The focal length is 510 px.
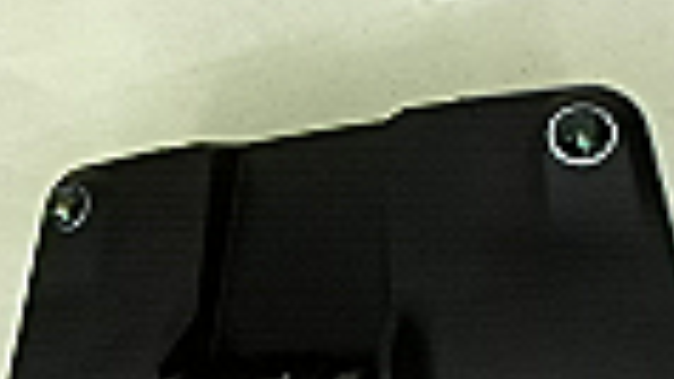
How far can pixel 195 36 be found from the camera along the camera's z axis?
95.5 centimetres

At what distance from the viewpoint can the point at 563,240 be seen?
0.399 m

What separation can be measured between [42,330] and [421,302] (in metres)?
0.415

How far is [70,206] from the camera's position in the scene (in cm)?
59.0

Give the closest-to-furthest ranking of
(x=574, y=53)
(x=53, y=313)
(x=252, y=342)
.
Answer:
(x=252, y=342) < (x=53, y=313) < (x=574, y=53)

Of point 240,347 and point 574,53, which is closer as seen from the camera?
point 240,347

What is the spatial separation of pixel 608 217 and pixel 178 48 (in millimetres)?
815

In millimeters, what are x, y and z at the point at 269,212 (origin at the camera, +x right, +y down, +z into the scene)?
(-71, 24, 552)

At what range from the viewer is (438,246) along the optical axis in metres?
0.428

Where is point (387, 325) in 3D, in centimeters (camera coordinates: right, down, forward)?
(4.3, 11.2, 42.2)

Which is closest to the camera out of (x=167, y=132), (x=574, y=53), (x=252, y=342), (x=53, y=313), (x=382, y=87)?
(x=252, y=342)

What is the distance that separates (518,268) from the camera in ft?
1.326

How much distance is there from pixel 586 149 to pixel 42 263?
57.4 cm

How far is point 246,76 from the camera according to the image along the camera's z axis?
0.901m

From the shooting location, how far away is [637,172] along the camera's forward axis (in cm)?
39.2

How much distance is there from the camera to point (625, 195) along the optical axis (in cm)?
39.1

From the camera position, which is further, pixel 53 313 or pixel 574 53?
pixel 574 53

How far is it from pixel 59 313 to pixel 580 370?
1.686 feet

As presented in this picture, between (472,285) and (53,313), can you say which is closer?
(472,285)

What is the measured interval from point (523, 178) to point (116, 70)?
848 millimetres

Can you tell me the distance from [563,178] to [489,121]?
0.080m

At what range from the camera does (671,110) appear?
0.647 meters

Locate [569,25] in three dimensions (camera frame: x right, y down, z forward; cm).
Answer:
(34.0, -24.1, 72.1)
